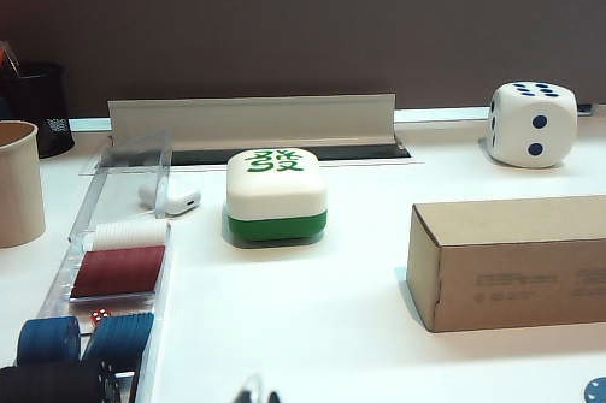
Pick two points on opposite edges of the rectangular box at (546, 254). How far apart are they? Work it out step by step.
Actual size ≈ 8.8 cm
Edge pixels: (544, 199), (550, 324)
Size in the image = √((550 − 544)² + (324 − 199)²) = 125 px
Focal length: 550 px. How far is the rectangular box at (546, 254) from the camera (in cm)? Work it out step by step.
Depth = focal length × actual size ÷ size in the image = 550 × 8.8 ÷ 125 = 38.7 cm
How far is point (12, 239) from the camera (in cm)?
47.2
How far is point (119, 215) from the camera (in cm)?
52.1
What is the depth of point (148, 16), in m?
0.675
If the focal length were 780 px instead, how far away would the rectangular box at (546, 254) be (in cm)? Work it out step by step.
Depth = focal length × actual size ÷ size in the image = 780 × 8.8 ÷ 125 = 54.9 cm
